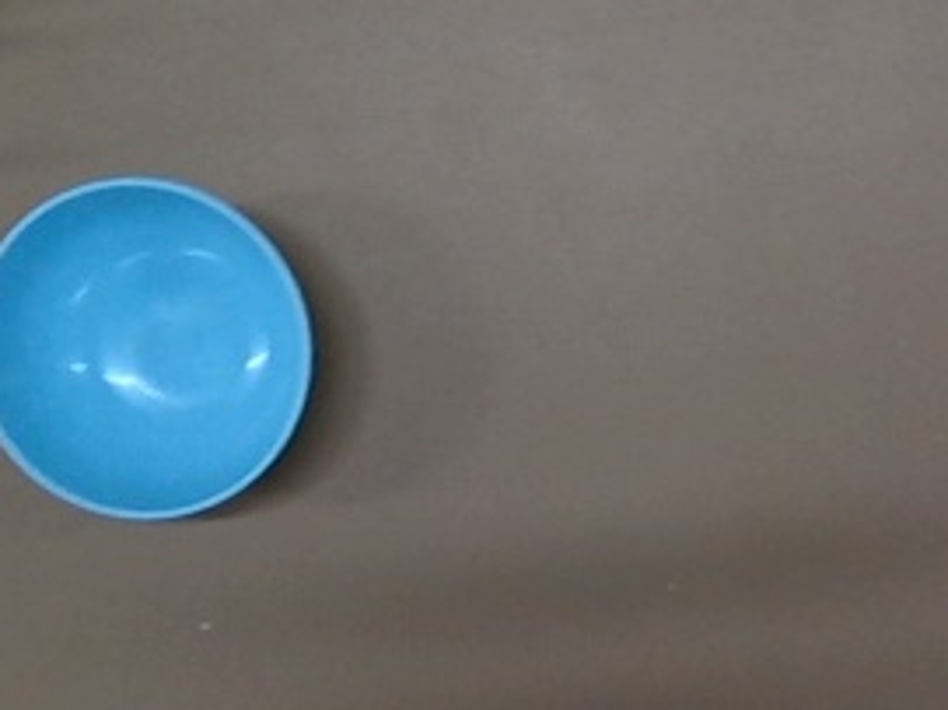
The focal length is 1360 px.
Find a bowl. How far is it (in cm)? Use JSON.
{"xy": [134, 320], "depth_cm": 56.5}
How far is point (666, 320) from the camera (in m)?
0.580
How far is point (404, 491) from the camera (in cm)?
58.6
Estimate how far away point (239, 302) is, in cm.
56.4
